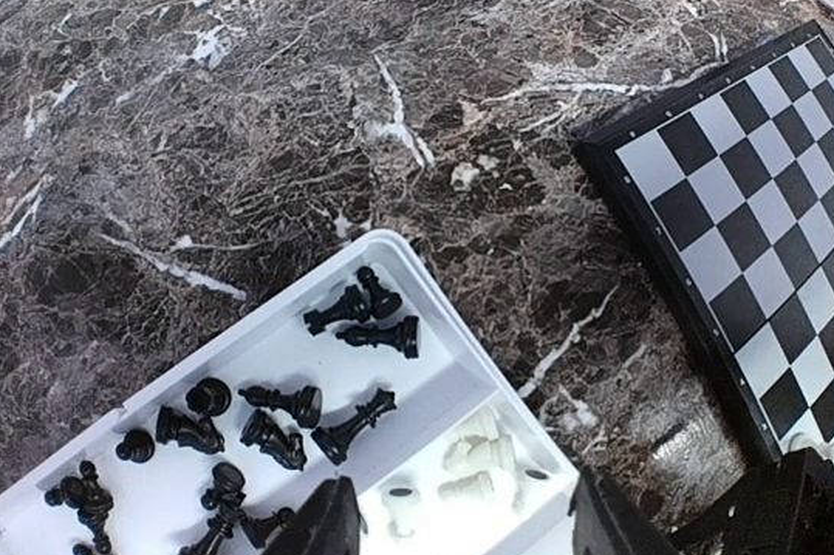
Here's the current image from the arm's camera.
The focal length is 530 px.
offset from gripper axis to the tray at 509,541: Right 2 cm, down 14 cm.
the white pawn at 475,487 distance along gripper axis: 9 cm.
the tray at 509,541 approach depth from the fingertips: 8 cm.
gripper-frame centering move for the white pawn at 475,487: Right 1 cm, down 11 cm.
